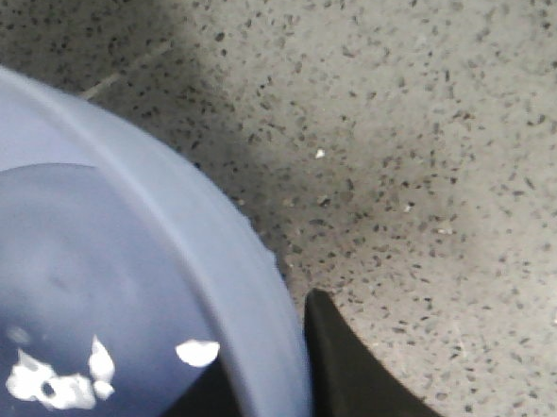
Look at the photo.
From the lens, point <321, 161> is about 14.3 cm away.
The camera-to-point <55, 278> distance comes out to 16.4 cm.
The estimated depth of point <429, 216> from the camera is 13.9 cm.
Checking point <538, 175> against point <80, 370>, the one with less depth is point <538, 175>.
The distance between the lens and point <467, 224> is 13.7 cm.
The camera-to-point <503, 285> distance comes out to 13.7 cm.
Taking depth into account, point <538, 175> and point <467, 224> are 2.4 cm apart.
